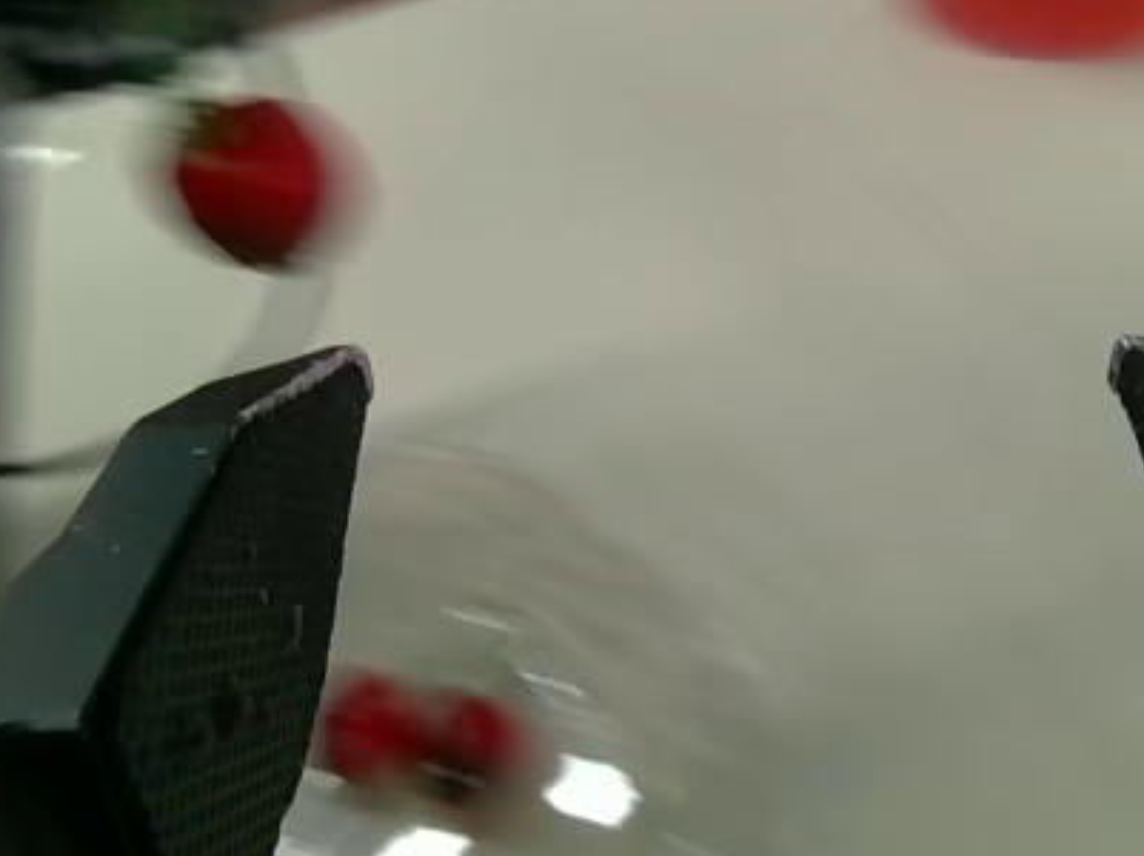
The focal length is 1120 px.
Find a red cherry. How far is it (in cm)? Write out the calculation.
Pixel: (369, 720)
Opposite edges: (324, 754), (413, 703)
Span in pixels = sqrt((413 - 324)^2 + (754 - 703)^2) = 103 px
Actual span ≈ 2.8 cm
Distance = focal length * actual span / span in pixels = 1120 * 2.8 / 103 = 30.4 cm
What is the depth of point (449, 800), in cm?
31.7
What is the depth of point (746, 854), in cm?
29.3
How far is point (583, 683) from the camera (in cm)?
33.7
